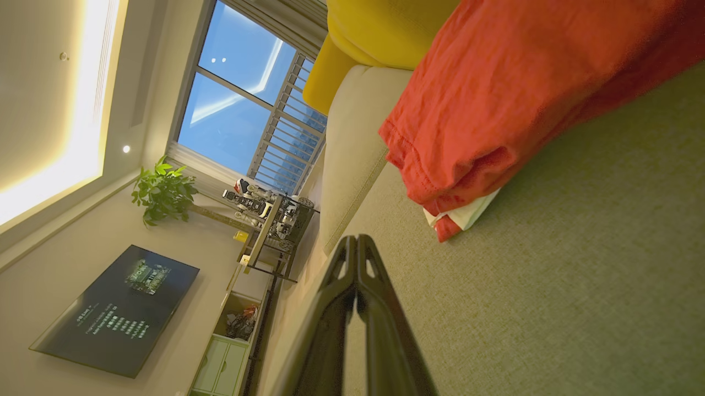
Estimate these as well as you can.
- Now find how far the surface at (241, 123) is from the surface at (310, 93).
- 138.7 cm
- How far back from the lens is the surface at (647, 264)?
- 10.7 cm
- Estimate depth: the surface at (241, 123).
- 331.9 cm
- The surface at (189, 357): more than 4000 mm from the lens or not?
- no
